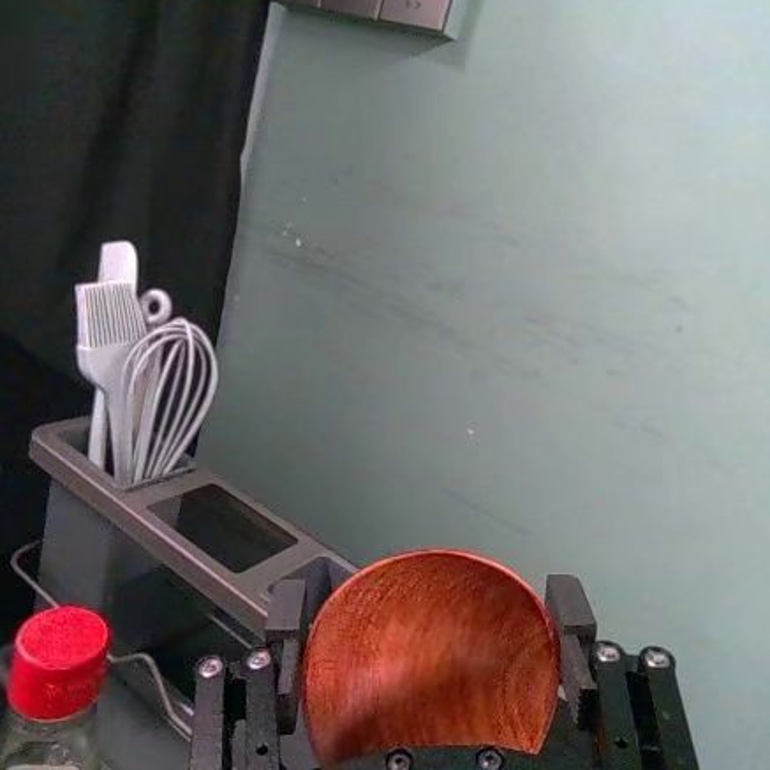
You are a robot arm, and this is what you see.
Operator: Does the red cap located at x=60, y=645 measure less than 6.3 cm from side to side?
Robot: Yes.
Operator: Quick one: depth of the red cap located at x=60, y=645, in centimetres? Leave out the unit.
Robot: 22.6
